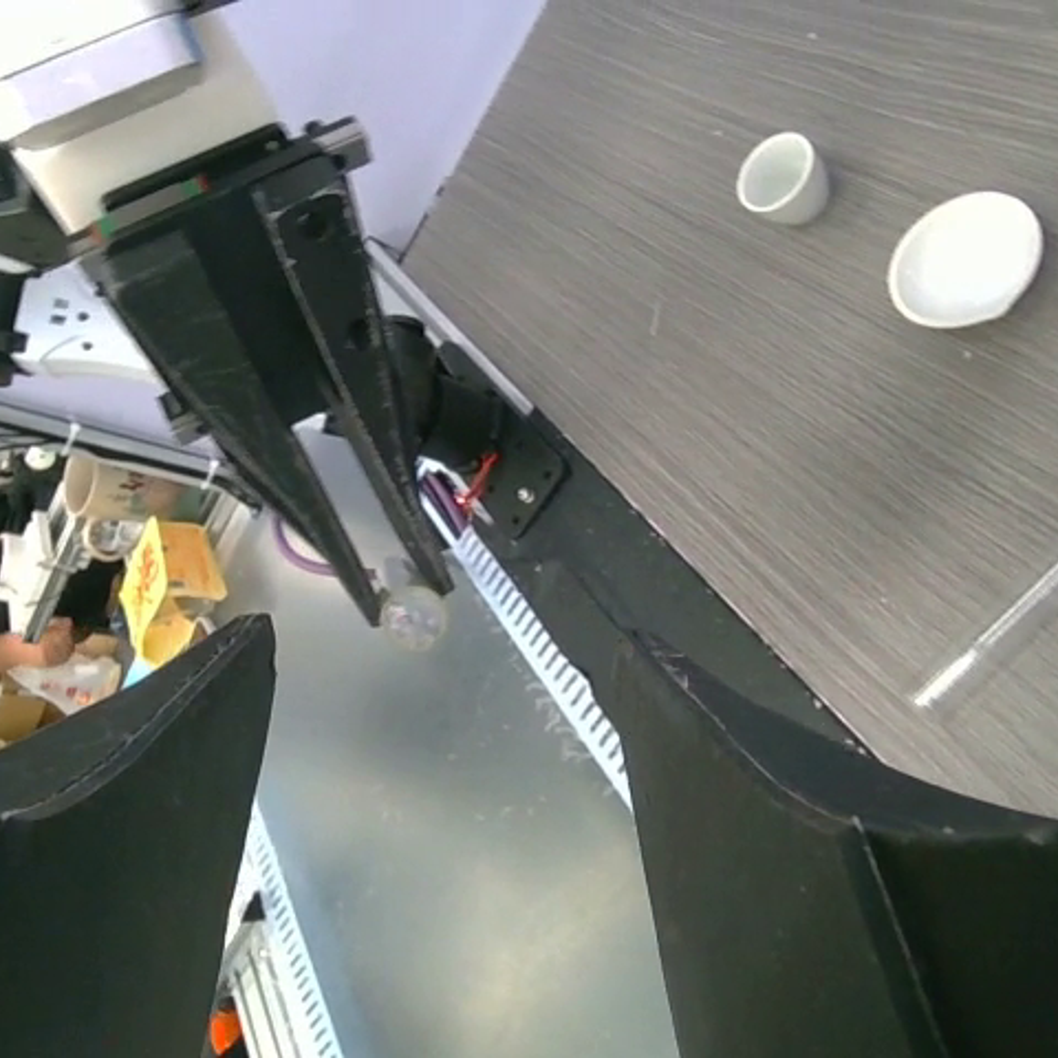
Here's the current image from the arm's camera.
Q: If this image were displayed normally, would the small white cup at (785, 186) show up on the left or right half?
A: right
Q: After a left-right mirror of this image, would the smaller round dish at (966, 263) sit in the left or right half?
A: left
